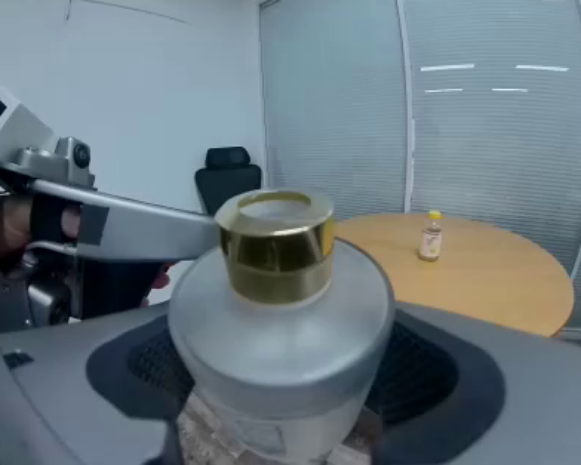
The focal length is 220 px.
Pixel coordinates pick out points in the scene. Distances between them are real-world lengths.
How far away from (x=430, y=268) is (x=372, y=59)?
122.0 cm

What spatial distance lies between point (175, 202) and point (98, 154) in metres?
0.604

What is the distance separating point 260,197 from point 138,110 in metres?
1.604

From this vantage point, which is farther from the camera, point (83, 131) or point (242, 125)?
point (242, 125)

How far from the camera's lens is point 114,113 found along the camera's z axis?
1.010 metres

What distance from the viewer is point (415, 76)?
968mm

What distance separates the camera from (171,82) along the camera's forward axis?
46.80 inches

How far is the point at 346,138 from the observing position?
1342mm

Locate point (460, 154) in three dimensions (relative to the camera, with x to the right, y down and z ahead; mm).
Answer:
(944, -389, 1008)

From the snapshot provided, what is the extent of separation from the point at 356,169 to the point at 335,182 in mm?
177

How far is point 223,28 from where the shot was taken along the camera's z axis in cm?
129.7

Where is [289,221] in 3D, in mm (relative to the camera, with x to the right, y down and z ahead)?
(0, -3, 53)

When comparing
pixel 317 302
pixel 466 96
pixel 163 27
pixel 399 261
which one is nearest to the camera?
pixel 317 302

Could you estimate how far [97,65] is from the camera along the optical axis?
32.41 inches

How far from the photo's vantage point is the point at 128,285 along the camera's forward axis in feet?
0.381

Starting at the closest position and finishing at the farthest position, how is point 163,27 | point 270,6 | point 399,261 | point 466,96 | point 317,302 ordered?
1. point 317,302
2. point 399,261
3. point 466,96
4. point 163,27
5. point 270,6

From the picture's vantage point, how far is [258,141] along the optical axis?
5.615 feet

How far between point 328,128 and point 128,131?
132.3 cm

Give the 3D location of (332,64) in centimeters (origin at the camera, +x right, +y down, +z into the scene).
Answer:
(29.2, -109.4, 119.1)

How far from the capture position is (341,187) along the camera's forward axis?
4.873ft

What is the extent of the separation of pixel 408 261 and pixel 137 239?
2.686 feet

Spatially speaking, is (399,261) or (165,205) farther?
(165,205)

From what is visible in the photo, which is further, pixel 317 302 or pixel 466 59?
pixel 466 59
